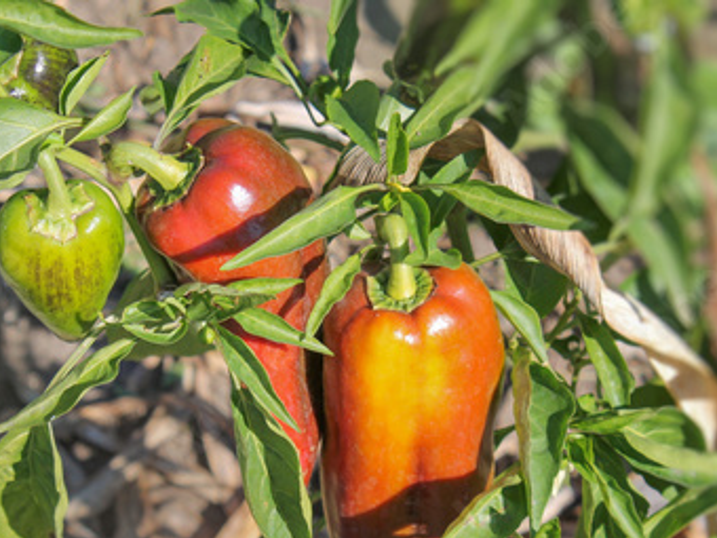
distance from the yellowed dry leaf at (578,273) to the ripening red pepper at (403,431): 9.1 cm.
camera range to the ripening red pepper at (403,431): 51.0 cm.
